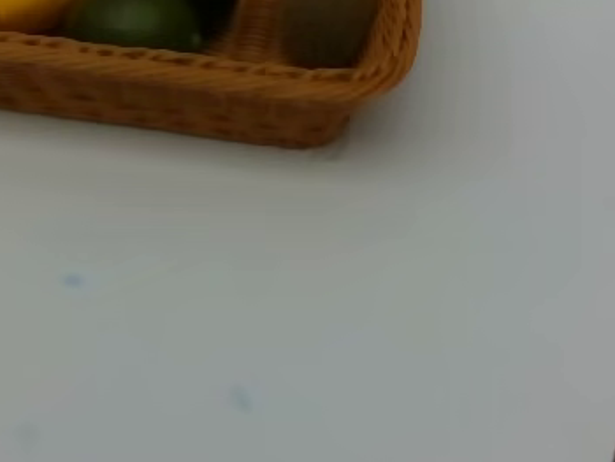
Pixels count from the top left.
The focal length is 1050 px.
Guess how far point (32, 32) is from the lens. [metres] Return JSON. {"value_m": 0.568}
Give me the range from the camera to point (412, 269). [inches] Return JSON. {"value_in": 19.8}
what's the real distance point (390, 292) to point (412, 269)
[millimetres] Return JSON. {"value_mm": 18}
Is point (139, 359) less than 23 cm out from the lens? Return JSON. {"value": false}
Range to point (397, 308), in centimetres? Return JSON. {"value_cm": 48.6}
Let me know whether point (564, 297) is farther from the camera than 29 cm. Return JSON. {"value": true}
